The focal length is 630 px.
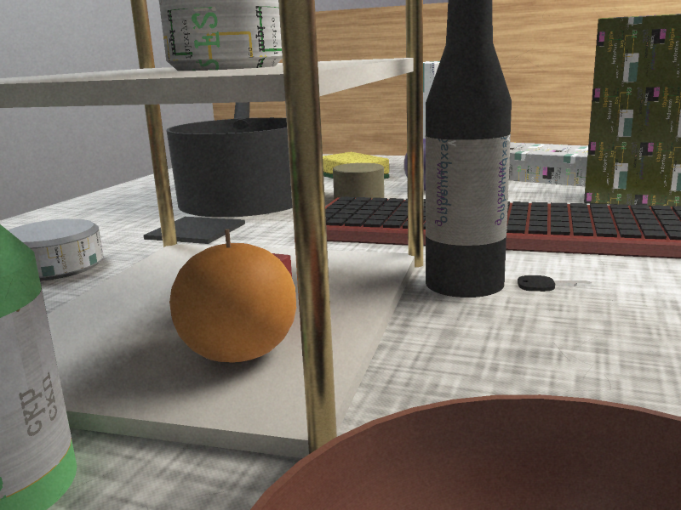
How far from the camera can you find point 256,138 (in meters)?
0.70

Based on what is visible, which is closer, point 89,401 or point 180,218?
point 89,401

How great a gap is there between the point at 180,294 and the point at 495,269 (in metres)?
0.24

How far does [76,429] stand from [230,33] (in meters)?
0.22

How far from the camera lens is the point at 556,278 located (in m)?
0.49

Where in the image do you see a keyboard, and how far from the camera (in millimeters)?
(527, 226), 587 millimeters

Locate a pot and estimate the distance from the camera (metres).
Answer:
(231, 166), 0.707 metres

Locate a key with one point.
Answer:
(546,283)

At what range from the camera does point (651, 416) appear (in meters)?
0.23

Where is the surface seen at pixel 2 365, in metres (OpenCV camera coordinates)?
(-0.127, 0.041, 0.238)

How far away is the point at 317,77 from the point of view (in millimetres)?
233

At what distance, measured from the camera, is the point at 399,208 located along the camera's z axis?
660 mm

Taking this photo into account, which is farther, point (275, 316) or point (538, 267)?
point (538, 267)

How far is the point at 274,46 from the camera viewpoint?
1.198 ft

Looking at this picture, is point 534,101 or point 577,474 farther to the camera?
point 534,101

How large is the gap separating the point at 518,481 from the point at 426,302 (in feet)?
0.77

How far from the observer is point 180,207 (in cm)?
76.8

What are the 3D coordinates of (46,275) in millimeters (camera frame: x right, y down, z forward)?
(-249, 18, 537)

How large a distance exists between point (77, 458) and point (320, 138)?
19.0 cm

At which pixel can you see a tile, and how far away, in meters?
[198, 229], 0.660 meters

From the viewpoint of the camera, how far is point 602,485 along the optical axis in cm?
22.6
